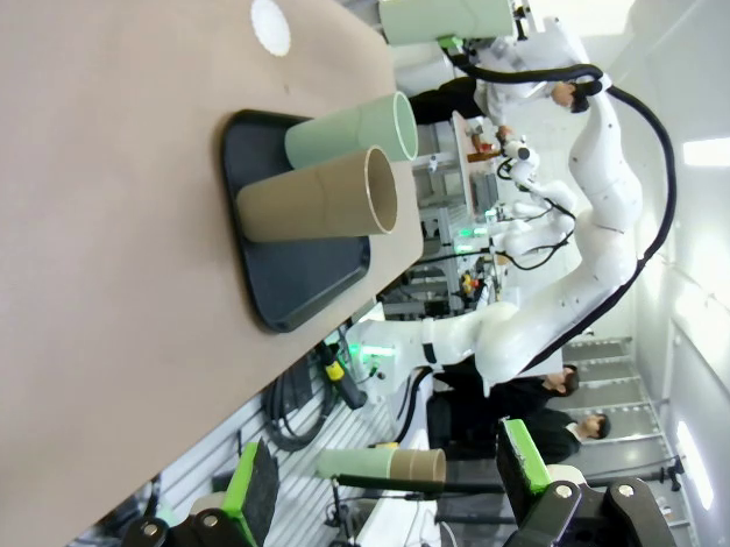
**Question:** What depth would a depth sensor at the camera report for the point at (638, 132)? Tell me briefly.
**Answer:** Somewhere near 3.743 meters.

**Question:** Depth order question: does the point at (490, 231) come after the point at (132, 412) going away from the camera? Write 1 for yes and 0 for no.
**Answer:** 1

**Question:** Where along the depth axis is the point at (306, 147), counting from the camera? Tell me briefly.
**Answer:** 0.517 meters, roughly.

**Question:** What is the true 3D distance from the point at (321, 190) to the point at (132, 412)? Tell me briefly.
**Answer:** Just about 0.255 meters.

